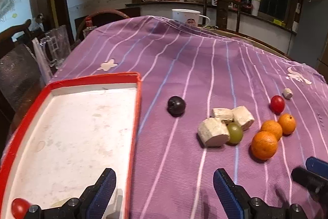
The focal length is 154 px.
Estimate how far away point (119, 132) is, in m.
0.197
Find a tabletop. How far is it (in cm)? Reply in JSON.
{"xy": [178, 65], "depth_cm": 31.1}
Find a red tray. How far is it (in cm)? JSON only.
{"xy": [137, 100], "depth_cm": 19.8}
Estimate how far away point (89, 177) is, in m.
0.156
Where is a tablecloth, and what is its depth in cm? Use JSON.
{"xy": [178, 160], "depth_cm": 17.3}
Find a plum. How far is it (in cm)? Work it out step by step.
Pixel: (176, 106)
Edge pixels: (174, 117), (178, 96)
Apparent span = √((178 − 174)² + (117 − 96)²) = 21 px
Physical span ≈ 3.0 cm
Depth = focal length × physical span / apparent span = 154 × 3.0 / 21 = 22.0 cm
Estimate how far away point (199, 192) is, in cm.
14.9
